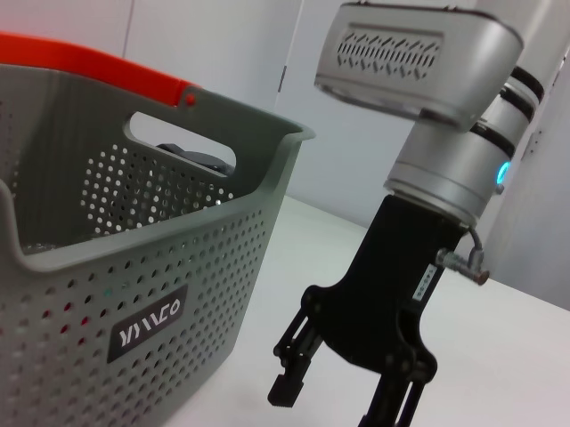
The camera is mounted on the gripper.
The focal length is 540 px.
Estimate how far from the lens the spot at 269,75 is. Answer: 87.6 centimetres
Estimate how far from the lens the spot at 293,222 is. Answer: 81.8 centimetres
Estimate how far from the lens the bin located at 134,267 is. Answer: 24.1 centimetres
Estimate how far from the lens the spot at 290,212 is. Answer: 86.4 centimetres
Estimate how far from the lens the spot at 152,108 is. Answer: 46.5 centimetres
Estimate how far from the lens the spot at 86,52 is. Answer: 46.7 centimetres
